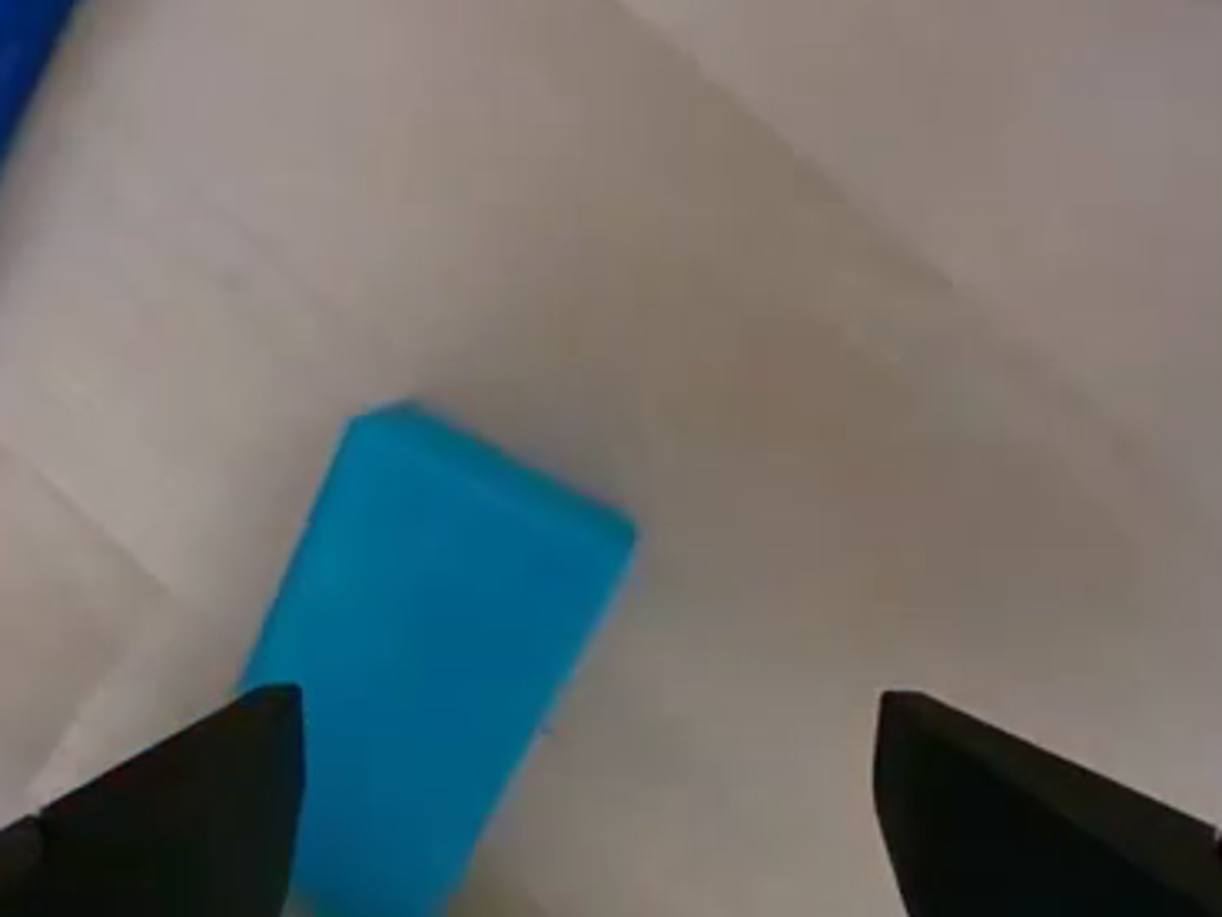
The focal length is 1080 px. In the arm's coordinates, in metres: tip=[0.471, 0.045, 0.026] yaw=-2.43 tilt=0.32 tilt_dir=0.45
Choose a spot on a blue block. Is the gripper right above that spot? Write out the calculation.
Blue block: pixel (456, 566)
Going straight down, the gripper lands at: (632, 643)
Gap right in the image ≈ -0.018 m
Gap up in the image ≈ 0.013 m
Image right, in the arm's axes = (cos(yaw), sin(yaw)) = (cos(-2.43), sin(-2.43)) = (-0.757, -0.653)
Image up, in the arm's axes = (-sin(yaw), cos(yaw)) = (0.653, -0.757)
Move = gap right × image right + gap up × image up = -0.018 × (-0.757, -0.653) + 0.013 × (0.653, -0.757) = (0.022, 0.002) m
Goal = tip + move = (0.471, 0.045) + (0.022, 0.002) = (0.493, 0.047) m
Length of the move = √(0.022² + 0.002²) = 0.022 m
Lined up (within 0.02 m)? 0.022 ≥ 0.02, so no
